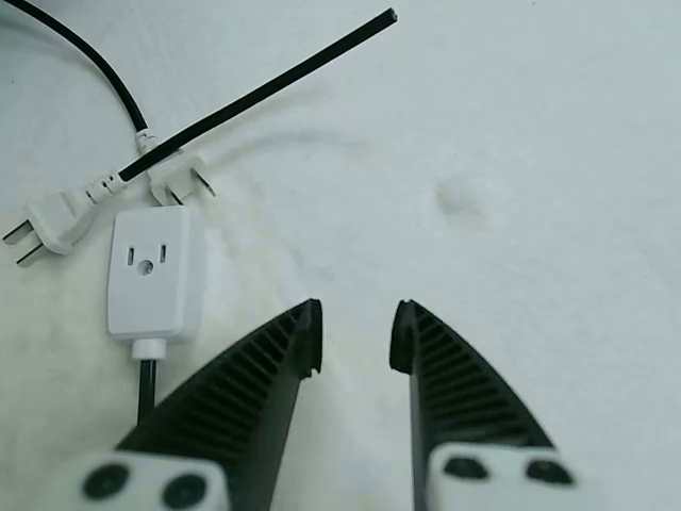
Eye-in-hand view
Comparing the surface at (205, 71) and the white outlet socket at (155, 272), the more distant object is the surface at (205, 71).
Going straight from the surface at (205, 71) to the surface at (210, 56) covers 0.3 inches.
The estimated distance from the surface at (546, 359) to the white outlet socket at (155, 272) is 5.6 inches.
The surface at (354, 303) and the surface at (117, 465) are 4.5 inches apart.
